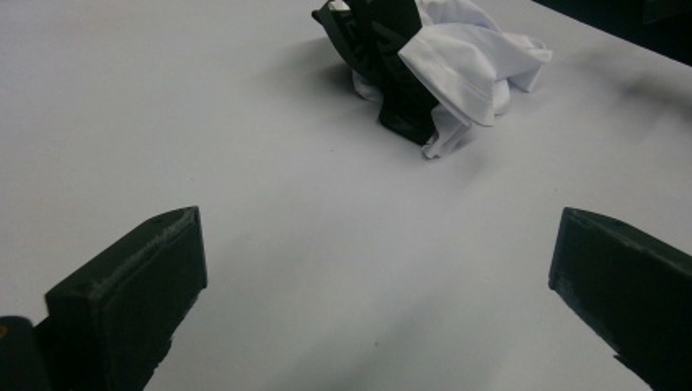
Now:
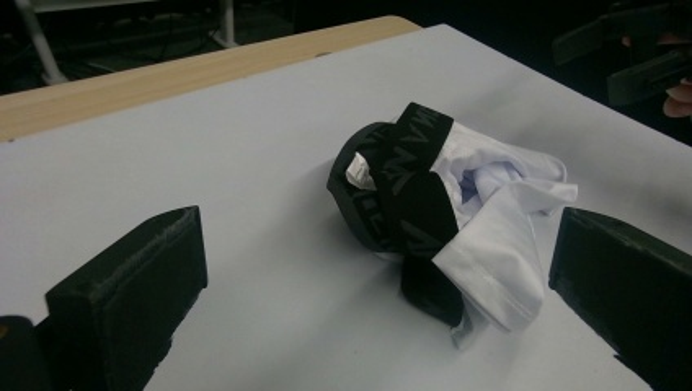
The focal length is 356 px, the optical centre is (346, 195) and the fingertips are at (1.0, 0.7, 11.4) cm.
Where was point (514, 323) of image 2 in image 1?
[471, 105]
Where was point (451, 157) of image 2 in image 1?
[426, 1]
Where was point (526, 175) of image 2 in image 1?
[500, 31]
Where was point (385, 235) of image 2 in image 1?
[359, 39]
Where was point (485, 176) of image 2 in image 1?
[459, 24]
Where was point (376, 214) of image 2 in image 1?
[350, 20]
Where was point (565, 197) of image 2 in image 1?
[541, 59]
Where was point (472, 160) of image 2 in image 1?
[447, 8]
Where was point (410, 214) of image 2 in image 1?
[380, 14]
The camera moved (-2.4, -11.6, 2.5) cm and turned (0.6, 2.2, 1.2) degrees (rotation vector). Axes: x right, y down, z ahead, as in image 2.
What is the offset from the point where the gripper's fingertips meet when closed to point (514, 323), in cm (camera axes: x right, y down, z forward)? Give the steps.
Match in image 1: (471, 105)
Lens distortion: small
Without the rotation = (471, 105) rotated by (-0.6, -2.2, -1.2) degrees = (454, 108)
Shift in y = 108 − 323 = -215 px
Pixels from centre = 108 − 195 = -87 px
Depth = (focal length × move down − pixels from centre × move ahead) / shift = (356 × (-11.6) − (-87) × 2.5) / (-215) = (-4129.6 − (-217.5)) / (-215) = -3912.1 / (-215) = 18.2 cm
Right of the camera = (x − centre x) × depth / focal length = (514 − 346) × 18.2 / 356 = 8.6 cm
Down from the camera = (y − centre y) × depth / focal length = (323 − 195) × 18.2 / 356 = 6.5 cm
From the fingertips = (right, down, depth) − fingertips = (8.6, 6.5, 18.2) − (1.0, 0.7, 11.4) = (7.6, 5.8, 6.8) cm
Would the fingertips close on that exact spot? no
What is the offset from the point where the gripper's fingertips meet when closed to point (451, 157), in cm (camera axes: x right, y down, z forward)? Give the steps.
Match in image 1: (426, 1)
Lens distortion: small
Without the rotation = (426, 1) rotated by (-0.6, -2.2, -1.2) degrees = (407, 6)
Shift in y = 6 − 157 = -151 px
Pixels from centre = 6 − 195 = -189 px
Depth = (focal length × move down − pixels from centre × move ahead) / shift = (356 × (-11.6) − (-189) × 2.5) / (-151) = (-4129.6 − (-472.5)) / (-151) = -3657.1 / (-151) = 24.2 cm
Right of the camera = (x − centre x) × depth / focal length = (451 − 346) × 24.2 / 356 = 7.1 cm
Down from the camera = (y − centre y) × depth / focal length = (157 − 195) × 24.2 / 356 = -2.6 cm
From the fingertips = (right, down, depth) − fingertips = (7.1, -2.6, 24.2) − (1.0, 0.7, 11.4) = (6.1, -3.3, 12.8) cm
Would the fingertips close on that exact spot? no
